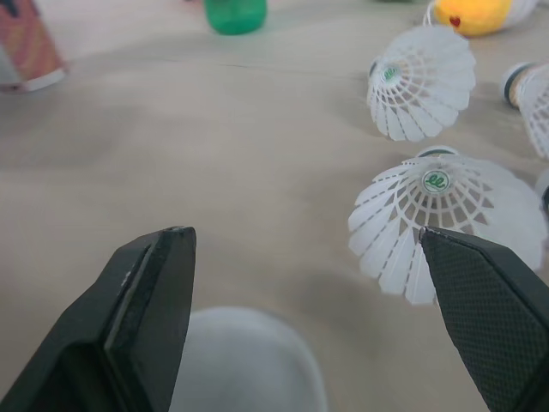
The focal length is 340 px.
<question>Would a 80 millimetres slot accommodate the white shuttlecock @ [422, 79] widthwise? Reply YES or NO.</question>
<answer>YES</answer>
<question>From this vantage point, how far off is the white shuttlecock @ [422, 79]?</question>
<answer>19.6 centimetres</answer>
